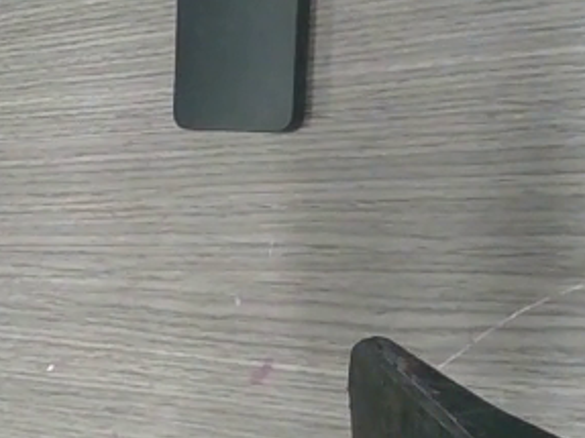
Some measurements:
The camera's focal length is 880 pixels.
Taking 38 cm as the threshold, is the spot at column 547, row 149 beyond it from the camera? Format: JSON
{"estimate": false}
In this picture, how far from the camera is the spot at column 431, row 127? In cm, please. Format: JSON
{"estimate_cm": 24.6}
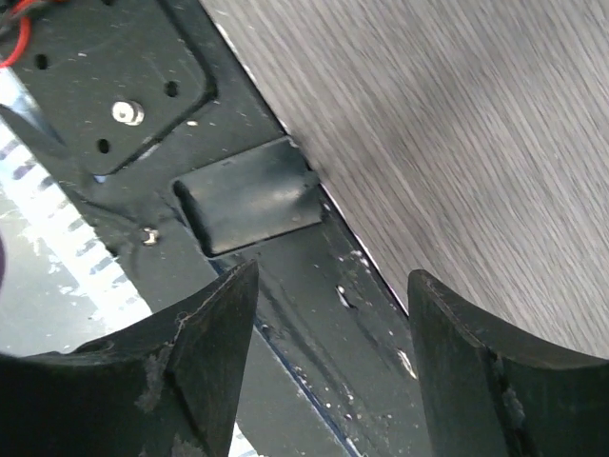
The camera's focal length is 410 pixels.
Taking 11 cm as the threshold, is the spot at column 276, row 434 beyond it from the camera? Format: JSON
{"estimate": true}
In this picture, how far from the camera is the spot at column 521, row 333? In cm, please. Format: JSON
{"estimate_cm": 8.4}
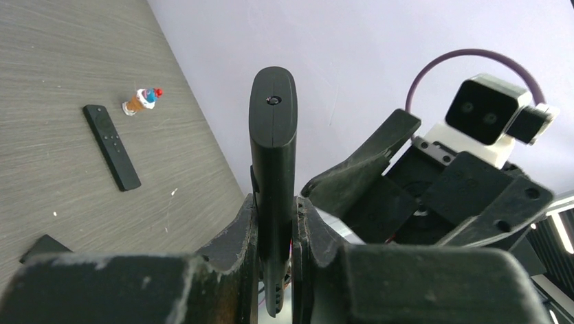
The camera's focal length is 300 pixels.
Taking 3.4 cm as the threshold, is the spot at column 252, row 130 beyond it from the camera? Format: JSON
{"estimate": true}
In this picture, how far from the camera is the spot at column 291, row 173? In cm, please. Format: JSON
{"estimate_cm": 9.1}
